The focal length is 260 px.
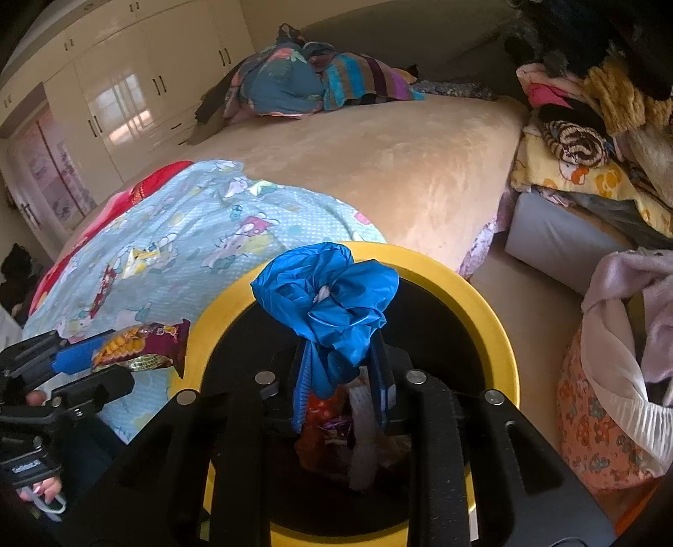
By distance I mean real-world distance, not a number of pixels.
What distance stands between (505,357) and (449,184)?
0.377 meters

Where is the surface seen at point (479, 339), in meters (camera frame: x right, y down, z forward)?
(0.105, 0.053, 0.165)

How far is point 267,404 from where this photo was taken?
6.8 centimetres

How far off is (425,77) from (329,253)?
146.6cm

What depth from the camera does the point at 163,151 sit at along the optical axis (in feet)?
6.973

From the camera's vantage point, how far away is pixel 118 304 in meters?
0.298

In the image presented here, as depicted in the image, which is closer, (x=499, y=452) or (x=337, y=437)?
(x=499, y=452)

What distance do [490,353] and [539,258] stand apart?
2.336 feet

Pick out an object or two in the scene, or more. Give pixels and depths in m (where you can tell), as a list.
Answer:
- crumpled blue plastic wad (332, 295): 0.109 m
- patterned cloth bag (610, 400)

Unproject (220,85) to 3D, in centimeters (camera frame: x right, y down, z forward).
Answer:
(-73.2, -115.3, 121.3)

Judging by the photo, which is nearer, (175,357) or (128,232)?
(175,357)

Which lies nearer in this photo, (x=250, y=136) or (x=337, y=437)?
(x=337, y=437)

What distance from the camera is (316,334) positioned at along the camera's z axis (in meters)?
0.099

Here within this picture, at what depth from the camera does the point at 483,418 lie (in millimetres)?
56

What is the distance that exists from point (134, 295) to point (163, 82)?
2.845 meters

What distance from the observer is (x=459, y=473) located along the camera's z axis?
3.9 cm

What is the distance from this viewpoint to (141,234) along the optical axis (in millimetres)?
423

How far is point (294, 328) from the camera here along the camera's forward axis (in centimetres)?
10.1
